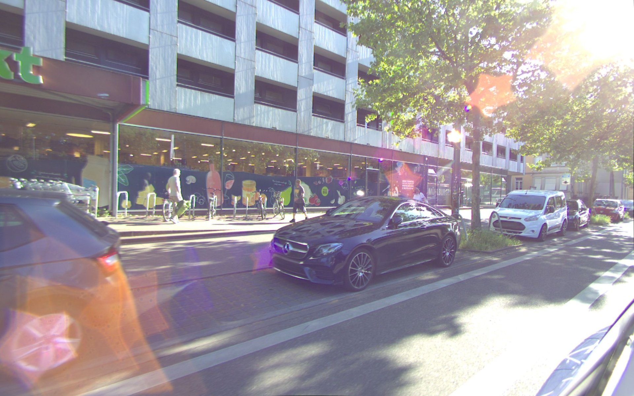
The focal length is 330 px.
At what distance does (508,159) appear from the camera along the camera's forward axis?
39773 mm

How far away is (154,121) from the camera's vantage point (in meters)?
12.2

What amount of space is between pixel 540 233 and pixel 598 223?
10812mm

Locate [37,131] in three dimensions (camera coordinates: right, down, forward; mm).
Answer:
(-11691, -2563, 13911)

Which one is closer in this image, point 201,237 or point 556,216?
point 201,237

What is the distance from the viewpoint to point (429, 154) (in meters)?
24.5

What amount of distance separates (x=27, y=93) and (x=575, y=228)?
72.1 ft

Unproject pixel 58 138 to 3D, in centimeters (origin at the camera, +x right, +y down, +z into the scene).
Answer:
(-1215, -257, 1565)

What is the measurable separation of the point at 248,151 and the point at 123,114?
9.79 m

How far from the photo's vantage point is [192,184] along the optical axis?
43.2 ft

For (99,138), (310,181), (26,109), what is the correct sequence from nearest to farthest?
(26,109), (99,138), (310,181)

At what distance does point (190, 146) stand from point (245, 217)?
630 cm

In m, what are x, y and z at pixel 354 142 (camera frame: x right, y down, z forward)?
(2.43, -2.94, 19.18)

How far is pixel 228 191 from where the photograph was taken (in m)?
14.2

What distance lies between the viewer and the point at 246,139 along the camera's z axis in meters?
14.7

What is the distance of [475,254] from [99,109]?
36.7 ft

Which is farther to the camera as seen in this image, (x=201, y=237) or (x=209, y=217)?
(x=209, y=217)

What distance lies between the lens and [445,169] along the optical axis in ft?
90.3

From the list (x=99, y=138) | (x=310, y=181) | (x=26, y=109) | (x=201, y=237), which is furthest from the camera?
(x=310, y=181)

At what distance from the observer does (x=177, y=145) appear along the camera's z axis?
1676 centimetres

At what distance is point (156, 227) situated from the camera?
30.3 ft

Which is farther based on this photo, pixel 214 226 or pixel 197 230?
pixel 214 226

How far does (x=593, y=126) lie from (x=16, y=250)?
85.6 ft
